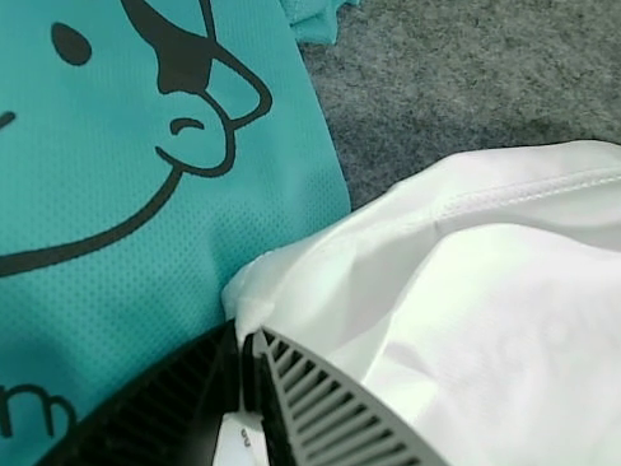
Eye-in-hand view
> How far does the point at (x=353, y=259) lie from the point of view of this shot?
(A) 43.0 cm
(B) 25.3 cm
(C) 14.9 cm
C
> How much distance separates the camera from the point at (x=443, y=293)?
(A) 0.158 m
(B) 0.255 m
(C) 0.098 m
A
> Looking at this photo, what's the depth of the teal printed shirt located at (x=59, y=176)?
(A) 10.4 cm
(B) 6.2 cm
A
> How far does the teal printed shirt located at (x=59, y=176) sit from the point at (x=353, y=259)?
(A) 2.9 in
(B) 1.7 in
A
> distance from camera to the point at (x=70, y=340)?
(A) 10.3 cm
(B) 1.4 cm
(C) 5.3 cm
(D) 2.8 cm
A
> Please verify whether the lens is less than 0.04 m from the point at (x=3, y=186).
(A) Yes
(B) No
B
